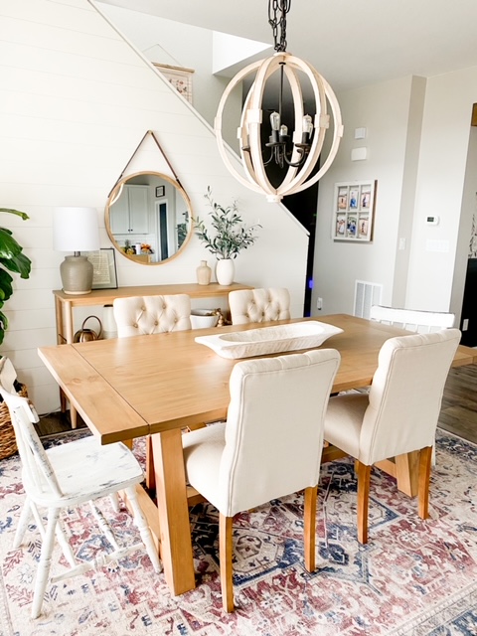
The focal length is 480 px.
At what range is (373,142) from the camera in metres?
5.07

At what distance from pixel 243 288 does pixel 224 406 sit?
2.19m

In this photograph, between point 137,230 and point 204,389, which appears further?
point 137,230

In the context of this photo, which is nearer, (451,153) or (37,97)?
(37,97)

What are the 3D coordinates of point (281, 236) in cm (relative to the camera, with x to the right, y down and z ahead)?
(39, -74, 428)

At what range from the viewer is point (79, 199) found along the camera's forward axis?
3.33m

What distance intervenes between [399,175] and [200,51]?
241 centimetres

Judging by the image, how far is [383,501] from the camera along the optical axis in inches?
94.8

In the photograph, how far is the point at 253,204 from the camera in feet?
13.4

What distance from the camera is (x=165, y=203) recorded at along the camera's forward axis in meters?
3.69

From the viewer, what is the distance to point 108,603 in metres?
1.72

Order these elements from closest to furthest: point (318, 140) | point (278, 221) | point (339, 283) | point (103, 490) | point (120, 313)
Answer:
point (103, 490) → point (318, 140) → point (120, 313) → point (278, 221) → point (339, 283)

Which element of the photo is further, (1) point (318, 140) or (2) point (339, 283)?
(2) point (339, 283)

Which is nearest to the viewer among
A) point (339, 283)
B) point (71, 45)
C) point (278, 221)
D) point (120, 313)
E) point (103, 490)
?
point (103, 490)

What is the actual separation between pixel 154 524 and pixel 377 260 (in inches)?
157

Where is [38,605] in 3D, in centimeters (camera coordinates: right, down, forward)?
(-69, 100, 165)

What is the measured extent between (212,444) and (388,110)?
14.1 feet

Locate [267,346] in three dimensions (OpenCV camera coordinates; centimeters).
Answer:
(14, 13, 220)

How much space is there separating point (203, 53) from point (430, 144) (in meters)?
2.50

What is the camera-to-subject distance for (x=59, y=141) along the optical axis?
3197mm

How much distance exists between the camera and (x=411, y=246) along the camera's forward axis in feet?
16.7

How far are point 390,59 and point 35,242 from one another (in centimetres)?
339

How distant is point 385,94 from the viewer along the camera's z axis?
4.89 meters
